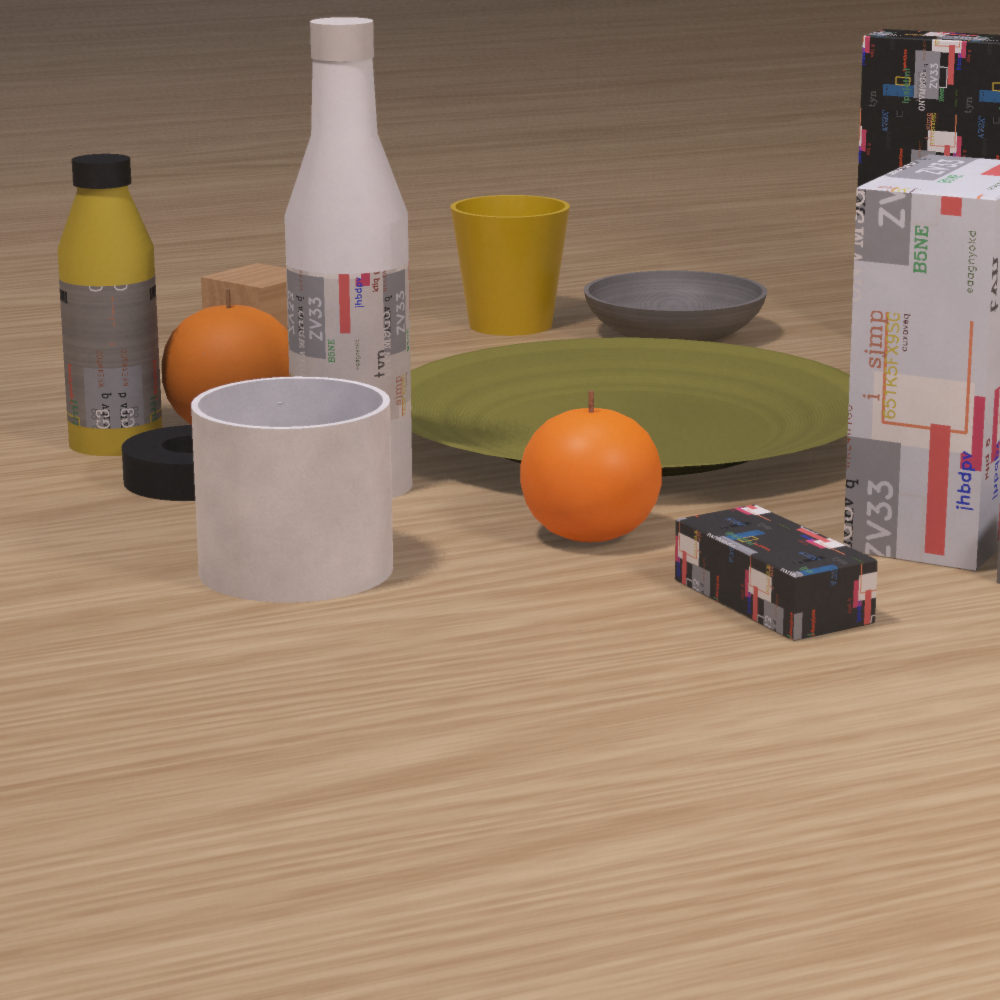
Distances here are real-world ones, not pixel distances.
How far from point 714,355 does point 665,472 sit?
0.196 meters

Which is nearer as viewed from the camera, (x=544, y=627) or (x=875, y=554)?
(x=544, y=627)

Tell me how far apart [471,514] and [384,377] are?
3.11 inches

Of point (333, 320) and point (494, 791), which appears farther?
point (333, 320)

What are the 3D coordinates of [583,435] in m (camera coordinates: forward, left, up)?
(1.153, -0.038, 0.029)

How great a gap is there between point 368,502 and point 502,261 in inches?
18.40

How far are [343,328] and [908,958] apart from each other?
52.3cm

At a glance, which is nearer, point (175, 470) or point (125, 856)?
point (125, 856)

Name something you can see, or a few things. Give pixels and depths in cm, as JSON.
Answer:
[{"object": "cup", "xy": [510, 260], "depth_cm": 154.7}]

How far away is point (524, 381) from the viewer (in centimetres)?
142.5

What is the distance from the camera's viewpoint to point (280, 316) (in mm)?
1497

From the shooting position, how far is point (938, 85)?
148.5cm

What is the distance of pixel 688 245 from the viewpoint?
5.997 ft

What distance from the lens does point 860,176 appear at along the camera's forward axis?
1.521 m

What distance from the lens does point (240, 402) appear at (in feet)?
3.789

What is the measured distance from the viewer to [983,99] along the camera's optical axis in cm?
147.5

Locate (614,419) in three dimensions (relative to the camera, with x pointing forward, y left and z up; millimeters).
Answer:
(1164, -53, 37)

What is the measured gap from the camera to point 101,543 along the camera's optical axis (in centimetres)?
118.3
